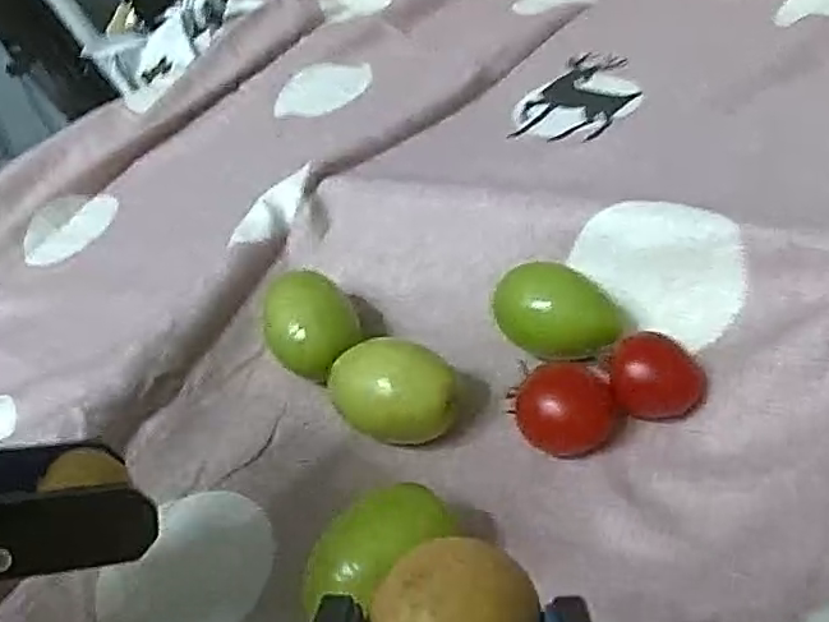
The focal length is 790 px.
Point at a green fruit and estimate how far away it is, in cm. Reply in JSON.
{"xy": [551, 307], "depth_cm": 25.9}
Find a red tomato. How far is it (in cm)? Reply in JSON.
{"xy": [657, 382], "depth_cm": 23.7}
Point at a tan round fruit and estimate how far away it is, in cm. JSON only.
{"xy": [451, 613], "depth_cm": 10.9}
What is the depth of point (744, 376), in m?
0.241
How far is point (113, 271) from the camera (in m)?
0.405
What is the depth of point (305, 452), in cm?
27.8
